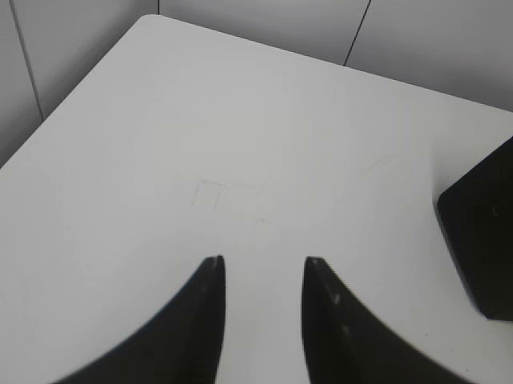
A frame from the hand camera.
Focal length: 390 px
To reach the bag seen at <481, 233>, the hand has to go right.
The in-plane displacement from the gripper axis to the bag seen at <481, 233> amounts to 23.8 cm right and 13.2 cm down.
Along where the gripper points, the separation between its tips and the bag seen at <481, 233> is 28.5 cm.
